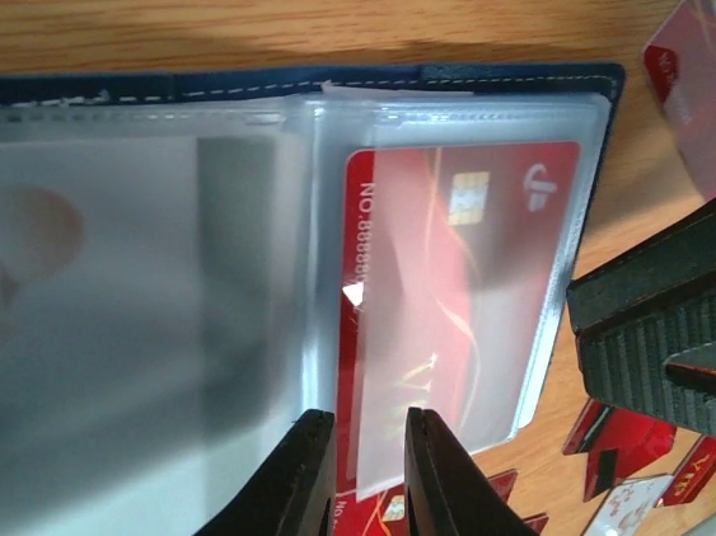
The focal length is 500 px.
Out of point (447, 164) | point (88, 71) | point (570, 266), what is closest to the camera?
point (88, 71)

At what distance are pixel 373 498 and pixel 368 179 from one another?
104 millimetres

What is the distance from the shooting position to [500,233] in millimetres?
105

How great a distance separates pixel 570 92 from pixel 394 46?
4.2cm

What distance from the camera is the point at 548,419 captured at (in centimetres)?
17.7

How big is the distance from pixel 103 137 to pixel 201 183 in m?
0.015

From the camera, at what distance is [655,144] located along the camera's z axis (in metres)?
0.135

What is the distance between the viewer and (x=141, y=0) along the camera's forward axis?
7.1cm

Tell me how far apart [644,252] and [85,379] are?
0.396 ft

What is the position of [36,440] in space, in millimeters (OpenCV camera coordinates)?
(-56, 30, 87)

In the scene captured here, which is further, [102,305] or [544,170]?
[544,170]

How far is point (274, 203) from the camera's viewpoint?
0.086 m

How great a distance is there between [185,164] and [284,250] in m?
0.023

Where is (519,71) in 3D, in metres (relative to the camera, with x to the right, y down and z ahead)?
(0.033, -0.040, 0.101)

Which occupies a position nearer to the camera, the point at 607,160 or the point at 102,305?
the point at 102,305

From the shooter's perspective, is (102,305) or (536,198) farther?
(536,198)

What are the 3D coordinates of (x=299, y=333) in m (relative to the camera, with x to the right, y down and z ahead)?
(-0.012, 0.013, 0.100)

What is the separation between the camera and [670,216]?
154 millimetres

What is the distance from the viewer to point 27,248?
0.074 m

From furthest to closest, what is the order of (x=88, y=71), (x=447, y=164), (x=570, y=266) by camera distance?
(x=570, y=266), (x=447, y=164), (x=88, y=71)

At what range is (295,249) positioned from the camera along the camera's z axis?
9.1 centimetres

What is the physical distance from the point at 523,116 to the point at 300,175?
0.046m

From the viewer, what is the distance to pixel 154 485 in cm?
10.3
